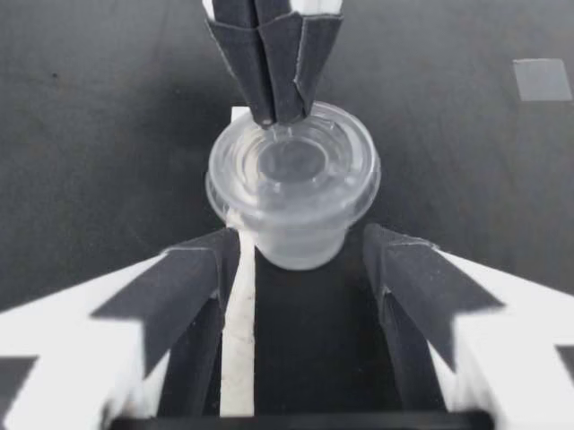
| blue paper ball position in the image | no blue paper ball in view |
